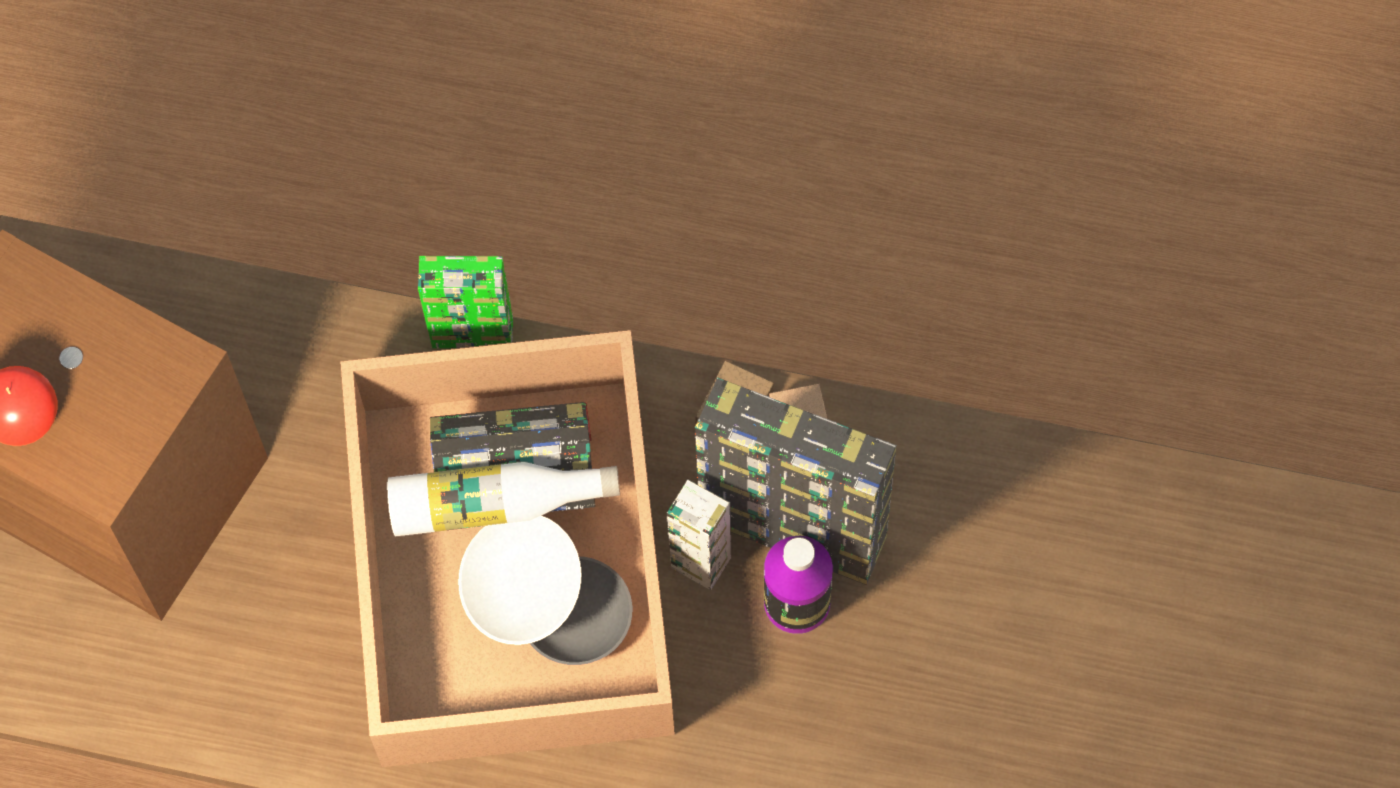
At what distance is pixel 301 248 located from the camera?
458.2 cm

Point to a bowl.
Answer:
[519, 580]

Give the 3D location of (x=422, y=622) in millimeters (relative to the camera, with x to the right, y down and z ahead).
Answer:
(-287, 236, 3590)

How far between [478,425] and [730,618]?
1.079 ft

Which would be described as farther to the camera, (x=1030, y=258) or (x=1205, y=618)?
(x=1030, y=258)

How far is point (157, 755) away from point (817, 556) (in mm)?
708

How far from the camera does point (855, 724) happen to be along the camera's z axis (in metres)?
3.547

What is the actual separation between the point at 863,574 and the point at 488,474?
1.319 ft

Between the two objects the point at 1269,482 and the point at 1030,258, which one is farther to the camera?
the point at 1030,258

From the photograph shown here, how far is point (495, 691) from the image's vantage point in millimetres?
3563

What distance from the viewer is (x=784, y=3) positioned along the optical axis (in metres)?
4.700

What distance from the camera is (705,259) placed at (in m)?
4.567

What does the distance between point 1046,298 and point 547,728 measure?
4.301ft

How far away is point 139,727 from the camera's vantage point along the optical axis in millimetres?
3558

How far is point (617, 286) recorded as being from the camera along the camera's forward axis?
4.555 metres

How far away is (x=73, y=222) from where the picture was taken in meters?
4.601

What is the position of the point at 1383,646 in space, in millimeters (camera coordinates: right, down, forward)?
(703, 260, 3568)

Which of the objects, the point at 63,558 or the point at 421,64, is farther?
the point at 421,64
